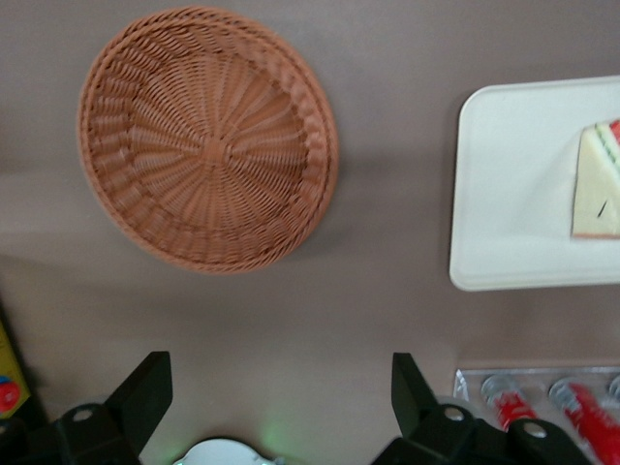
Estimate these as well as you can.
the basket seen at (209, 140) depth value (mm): 454
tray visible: Yes.
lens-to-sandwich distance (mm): 472
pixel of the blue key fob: No blue key fob in this image.
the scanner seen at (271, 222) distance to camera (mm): Not found.
